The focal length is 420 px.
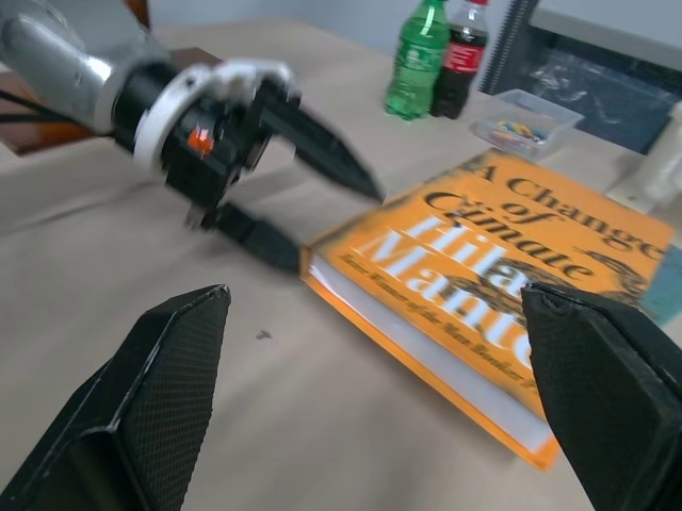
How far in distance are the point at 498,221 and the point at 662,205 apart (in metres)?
0.297

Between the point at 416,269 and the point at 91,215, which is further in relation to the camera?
the point at 91,215

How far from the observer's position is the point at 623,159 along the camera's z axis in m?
0.540

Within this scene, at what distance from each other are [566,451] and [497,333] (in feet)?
0.445

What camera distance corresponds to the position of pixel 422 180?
42.6 centimetres

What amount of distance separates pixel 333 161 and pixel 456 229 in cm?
9.5

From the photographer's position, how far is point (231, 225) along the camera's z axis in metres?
0.292

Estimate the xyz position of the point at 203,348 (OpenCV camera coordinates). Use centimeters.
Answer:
(-2.6, 1.9, 8.5)

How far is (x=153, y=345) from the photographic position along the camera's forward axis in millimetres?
69

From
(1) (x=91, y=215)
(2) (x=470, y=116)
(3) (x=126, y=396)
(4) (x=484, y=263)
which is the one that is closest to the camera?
(3) (x=126, y=396)

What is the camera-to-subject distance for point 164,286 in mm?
270

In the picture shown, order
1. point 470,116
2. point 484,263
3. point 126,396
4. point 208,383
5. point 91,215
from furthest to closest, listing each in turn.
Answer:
point 470,116 > point 91,215 > point 484,263 > point 208,383 > point 126,396

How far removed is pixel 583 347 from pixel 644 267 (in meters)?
0.246

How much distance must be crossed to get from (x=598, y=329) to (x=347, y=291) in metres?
0.175

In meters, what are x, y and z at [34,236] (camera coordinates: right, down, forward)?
(-0.208, -0.012, 0.289)

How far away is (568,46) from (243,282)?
2.781ft

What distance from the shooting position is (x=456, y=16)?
1.606 ft

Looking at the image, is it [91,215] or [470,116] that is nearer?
[91,215]

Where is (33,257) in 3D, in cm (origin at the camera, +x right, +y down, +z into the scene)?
(-19.9, 0.2, 27.5)

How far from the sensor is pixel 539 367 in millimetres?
90

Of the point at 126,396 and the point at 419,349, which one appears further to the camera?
the point at 419,349

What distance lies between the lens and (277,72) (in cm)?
24.7

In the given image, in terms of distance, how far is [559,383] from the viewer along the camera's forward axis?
82 mm
